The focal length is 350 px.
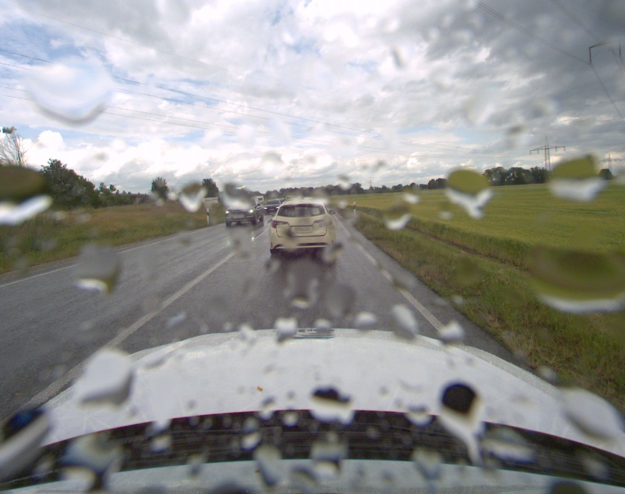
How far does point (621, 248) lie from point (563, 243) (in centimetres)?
127

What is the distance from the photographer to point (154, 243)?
12.7m

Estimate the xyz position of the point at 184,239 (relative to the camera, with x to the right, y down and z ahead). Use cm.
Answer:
(-513, -33, 1404)

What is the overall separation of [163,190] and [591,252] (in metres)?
66.3

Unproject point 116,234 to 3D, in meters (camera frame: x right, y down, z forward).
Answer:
(-9.49, -0.60, 16.82)

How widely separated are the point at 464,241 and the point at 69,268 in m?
13.1

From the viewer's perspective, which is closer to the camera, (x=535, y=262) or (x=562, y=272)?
(x=562, y=272)

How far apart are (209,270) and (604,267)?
8.35 meters

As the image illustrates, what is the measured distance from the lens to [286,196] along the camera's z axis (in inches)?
388

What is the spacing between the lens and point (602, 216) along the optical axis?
2107 centimetres

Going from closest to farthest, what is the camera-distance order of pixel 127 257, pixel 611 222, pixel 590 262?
pixel 590 262
pixel 127 257
pixel 611 222

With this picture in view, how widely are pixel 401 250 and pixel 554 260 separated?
368 cm

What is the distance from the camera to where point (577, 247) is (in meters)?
9.84

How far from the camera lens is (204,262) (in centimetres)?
848

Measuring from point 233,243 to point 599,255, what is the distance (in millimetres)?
10038

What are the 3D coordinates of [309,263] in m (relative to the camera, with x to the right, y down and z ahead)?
(-0.09, 0.34, 8.16)

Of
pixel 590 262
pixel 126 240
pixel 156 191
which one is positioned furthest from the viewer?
pixel 156 191

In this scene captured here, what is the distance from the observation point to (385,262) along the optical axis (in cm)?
788

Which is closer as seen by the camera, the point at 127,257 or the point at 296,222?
the point at 296,222

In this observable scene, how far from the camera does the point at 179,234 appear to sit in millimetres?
16030

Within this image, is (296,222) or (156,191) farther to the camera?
(156,191)

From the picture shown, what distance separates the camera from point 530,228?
49.6 feet

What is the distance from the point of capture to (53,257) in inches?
402
